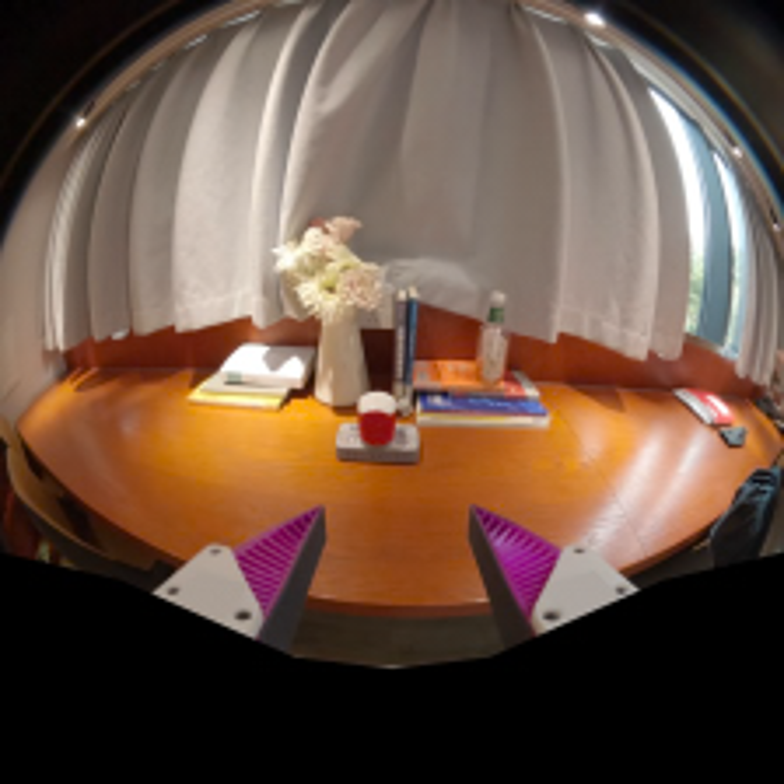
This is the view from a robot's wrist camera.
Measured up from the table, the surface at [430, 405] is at 25 millimeters.
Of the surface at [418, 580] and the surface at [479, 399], the surface at [418, 580] is lower.
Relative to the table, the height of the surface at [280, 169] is 521 millimeters.
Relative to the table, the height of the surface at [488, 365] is 102 millimeters.
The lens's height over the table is 342 millimeters.
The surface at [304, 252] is 329 millimeters above the table.
